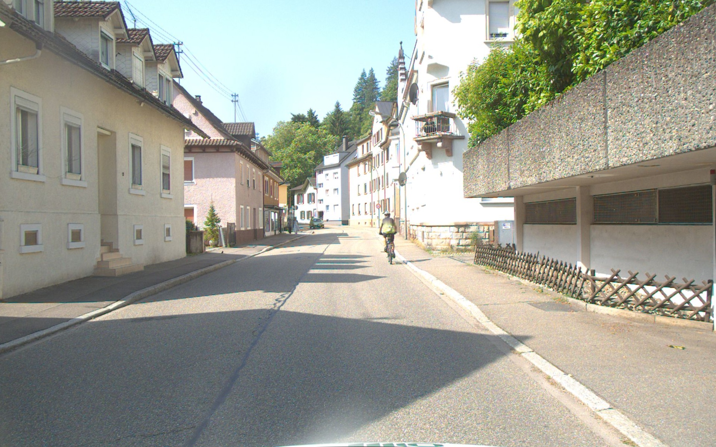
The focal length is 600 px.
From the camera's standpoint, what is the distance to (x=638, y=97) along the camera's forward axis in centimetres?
740

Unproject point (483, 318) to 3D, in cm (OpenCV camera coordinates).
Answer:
(185, 145, 927)

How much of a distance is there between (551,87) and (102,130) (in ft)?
41.0

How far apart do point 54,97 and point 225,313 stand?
7581mm

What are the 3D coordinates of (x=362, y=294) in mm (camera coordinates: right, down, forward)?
(-34, 1483, 12593)

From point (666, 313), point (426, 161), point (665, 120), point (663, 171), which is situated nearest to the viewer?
point (665, 120)

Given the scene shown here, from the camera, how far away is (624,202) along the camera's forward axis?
11815 mm

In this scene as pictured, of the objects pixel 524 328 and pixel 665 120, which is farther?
pixel 524 328

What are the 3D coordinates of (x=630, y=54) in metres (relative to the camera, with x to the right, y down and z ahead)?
(3.39, -2.01, 7.65)

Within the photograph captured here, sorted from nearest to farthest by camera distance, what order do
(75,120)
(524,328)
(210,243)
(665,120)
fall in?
(665,120) → (524,328) → (75,120) → (210,243)

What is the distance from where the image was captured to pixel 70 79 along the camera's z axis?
595 inches

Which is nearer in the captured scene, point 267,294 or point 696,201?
point 696,201

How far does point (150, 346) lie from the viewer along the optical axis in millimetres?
7737

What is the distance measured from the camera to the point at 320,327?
8.62 metres

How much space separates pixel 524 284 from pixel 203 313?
6613 millimetres

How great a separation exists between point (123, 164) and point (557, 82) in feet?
43.4

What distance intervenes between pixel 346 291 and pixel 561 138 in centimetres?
546

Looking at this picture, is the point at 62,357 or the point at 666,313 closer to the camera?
the point at 62,357

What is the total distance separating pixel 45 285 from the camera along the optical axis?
1363cm

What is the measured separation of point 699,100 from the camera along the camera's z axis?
618 centimetres

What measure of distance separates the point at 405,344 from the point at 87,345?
4.40 meters

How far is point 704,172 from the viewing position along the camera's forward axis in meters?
9.03

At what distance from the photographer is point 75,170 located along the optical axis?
15.6 metres
